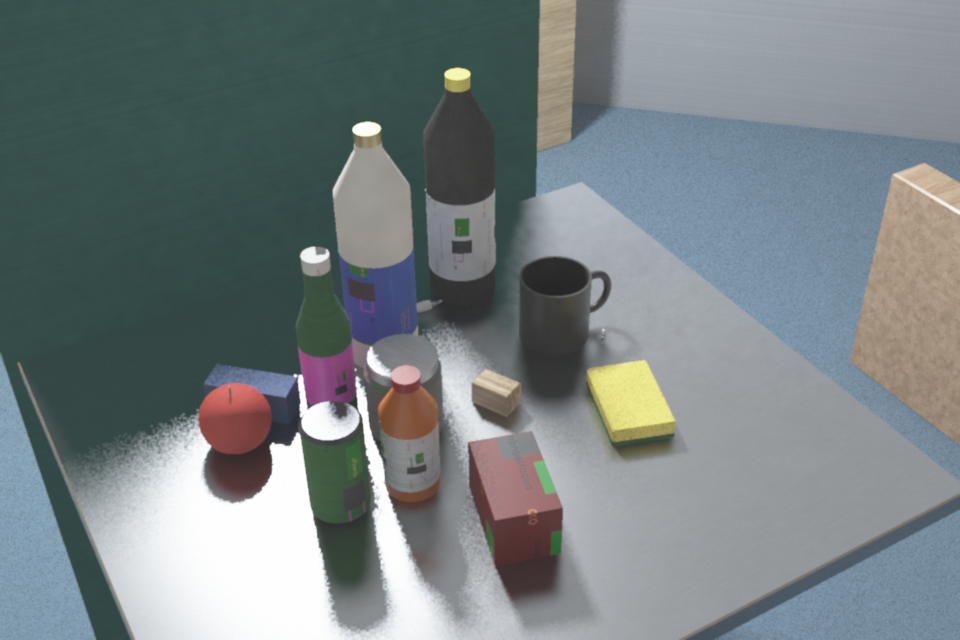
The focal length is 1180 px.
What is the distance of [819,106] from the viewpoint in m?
3.716

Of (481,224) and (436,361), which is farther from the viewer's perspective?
(481,224)

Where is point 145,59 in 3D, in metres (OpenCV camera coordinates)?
(-0.426, -0.332, 1.506)

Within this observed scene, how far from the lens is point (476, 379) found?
1391 millimetres

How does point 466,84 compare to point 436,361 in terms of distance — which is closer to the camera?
point 436,361

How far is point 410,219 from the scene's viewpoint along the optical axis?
4.469 ft

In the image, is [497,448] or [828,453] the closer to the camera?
[497,448]

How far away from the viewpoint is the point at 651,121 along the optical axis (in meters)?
3.807

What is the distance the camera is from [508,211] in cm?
174.2

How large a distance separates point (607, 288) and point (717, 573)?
0.433 m

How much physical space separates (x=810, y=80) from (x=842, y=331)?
3.541 feet

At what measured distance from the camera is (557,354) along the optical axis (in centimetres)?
147.4

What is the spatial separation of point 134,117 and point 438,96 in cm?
45.5

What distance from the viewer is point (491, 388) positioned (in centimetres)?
137.8

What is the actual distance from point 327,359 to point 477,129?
0.342 m

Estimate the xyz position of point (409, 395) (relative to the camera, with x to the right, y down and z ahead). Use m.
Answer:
(-0.072, 0.077, 1.210)

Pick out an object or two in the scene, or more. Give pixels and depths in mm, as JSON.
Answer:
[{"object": "box", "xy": [515, 498], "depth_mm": 1189}, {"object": "bottle", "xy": [324, 336], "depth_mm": 1280}]

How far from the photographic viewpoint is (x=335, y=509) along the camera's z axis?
4.057 ft
